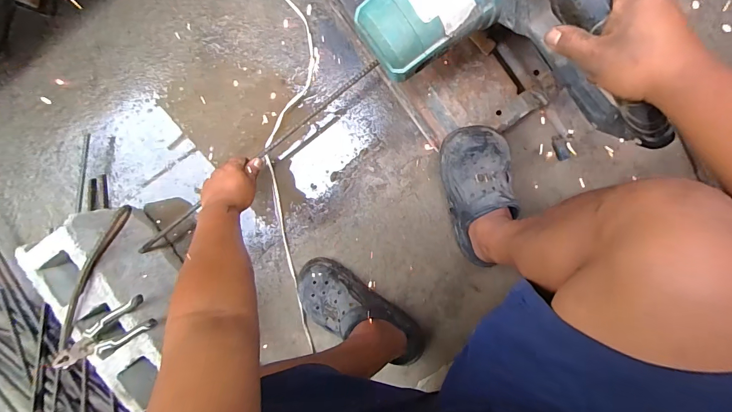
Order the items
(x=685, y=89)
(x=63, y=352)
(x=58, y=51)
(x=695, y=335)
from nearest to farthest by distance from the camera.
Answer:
(x=695, y=335) < (x=685, y=89) < (x=63, y=352) < (x=58, y=51)

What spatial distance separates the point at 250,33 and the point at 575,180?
707mm

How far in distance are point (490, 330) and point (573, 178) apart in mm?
437

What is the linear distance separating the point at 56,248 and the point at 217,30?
1.612 ft

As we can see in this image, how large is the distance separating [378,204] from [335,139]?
15.8 cm

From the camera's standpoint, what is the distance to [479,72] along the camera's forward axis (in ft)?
2.04

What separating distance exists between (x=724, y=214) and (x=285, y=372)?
1.482 feet

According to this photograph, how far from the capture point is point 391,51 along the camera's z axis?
0.43m

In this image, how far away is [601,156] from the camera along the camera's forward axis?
0.69 meters

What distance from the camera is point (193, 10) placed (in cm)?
70.9

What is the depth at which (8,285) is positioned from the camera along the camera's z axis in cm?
79.1

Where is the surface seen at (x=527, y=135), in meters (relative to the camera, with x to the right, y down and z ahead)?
(0.312, -0.136, 0.692)

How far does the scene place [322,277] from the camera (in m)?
0.70

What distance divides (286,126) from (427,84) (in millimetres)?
288

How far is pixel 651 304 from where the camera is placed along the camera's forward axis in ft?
0.78

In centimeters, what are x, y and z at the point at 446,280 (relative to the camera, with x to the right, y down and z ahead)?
(16.7, 15.4, 74.3)

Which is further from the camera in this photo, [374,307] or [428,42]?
[374,307]

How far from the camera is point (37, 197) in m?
0.82

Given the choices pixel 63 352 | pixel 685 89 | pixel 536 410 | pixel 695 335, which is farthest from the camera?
pixel 63 352

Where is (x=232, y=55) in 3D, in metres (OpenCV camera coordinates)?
(-0.270, -0.305, 0.724)

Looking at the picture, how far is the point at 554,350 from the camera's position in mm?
327

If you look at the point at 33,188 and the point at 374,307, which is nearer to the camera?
the point at 374,307

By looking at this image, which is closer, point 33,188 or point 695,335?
point 695,335
